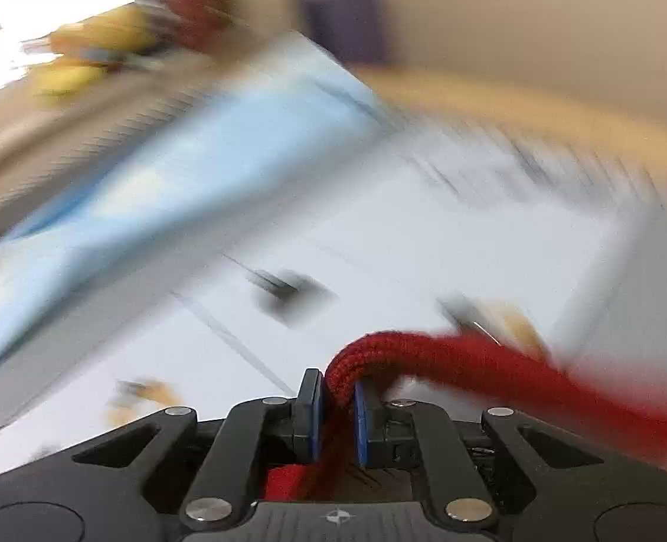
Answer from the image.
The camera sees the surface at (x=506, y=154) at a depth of 54.1 cm.
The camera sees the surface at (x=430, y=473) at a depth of 6.6 cm.
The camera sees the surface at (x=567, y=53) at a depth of 77.8 cm.
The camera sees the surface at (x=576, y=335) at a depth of 30.0 cm.
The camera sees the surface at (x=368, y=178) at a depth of 55.4 cm.
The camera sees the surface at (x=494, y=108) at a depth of 57.9 cm.
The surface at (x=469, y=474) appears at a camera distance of 6.5 cm.
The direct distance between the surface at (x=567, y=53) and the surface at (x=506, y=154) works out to 48.4 cm.
